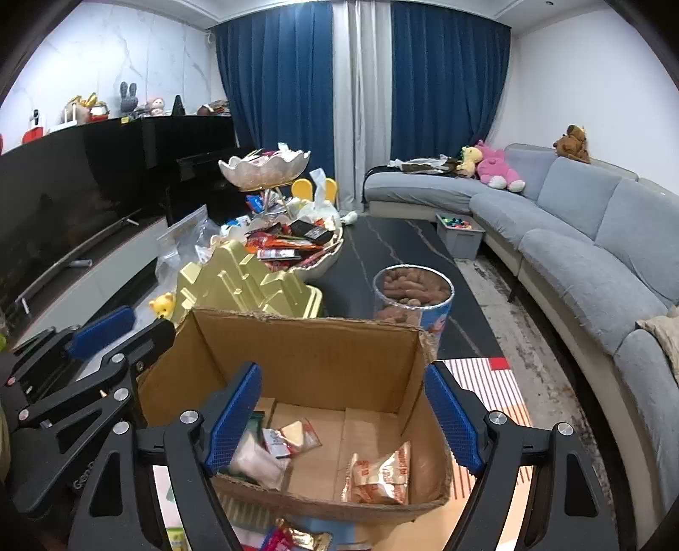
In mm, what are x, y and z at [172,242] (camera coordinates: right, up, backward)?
(-353, 103, -453)

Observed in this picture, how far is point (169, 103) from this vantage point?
1394 millimetres

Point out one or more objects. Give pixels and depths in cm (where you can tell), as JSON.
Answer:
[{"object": "gold mountain-shaped plastic tray", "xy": [246, 284], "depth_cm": 27.6}, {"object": "open brown cardboard box", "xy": [297, 365], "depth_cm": 26.0}, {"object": "pale pouch", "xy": [257, 460]}, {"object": "small red-and-white wrapper", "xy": [293, 437], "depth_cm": 26.1}, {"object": "orange-and-white snack bag", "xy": [380, 475], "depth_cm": 19.1}]

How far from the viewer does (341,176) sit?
7.752 feet

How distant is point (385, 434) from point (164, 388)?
24.3cm

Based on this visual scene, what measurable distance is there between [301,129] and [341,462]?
257.4 cm

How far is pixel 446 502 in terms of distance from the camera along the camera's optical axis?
0.10 meters

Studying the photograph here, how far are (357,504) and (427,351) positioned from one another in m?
0.13

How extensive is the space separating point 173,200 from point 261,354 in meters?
1.69

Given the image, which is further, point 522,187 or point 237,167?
point 522,187

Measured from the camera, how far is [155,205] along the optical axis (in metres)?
1.40

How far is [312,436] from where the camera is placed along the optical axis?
26.9 cm

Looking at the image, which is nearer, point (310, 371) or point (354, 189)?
point (310, 371)

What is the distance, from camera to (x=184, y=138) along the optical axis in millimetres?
1529

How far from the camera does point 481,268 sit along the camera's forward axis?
145.7 centimetres

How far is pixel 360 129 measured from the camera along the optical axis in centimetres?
211.9

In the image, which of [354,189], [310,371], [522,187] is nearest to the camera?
[310,371]

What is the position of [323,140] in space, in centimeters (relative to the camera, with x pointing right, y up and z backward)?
(-19.2, 143.6, -217.8)
